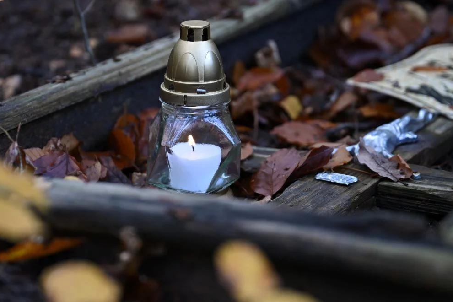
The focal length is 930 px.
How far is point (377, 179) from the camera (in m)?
0.953
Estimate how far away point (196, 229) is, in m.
0.681
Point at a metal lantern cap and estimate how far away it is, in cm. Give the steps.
Pixel: (195, 69)
Edge pixels: (194, 105), (195, 19)
Span in pixels = sqrt((195 - 194)^2 + (105 - 19)^2) = 86 px
Actual span ≈ 8.3 cm
Distance from the camera = focal length * actual span / span in pixels = 930 * 8.3 / 86 = 89.8 cm
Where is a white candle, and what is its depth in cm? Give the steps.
Pixel: (192, 165)
Edge pixels: (170, 186), (216, 145)
Span in pixels = sqrt((216 - 170)^2 + (186 - 145)^2) = 62 px
Actual span ≈ 6.0 cm
Distance from the camera = focal length * actual span / span in pixels = 930 * 6.0 / 62 = 90.0 cm
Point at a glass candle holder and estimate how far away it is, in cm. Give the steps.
Pixel: (193, 119)
Edge pixels: (191, 191), (195, 20)
Span in pixels = sqrt((195 - 191)^2 + (191 - 20)^2) = 171 px
Actual span ≈ 17.1 cm
Distance from the camera = focal length * actual span / span in pixels = 930 * 17.1 / 171 = 93.0 cm
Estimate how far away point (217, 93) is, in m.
0.905
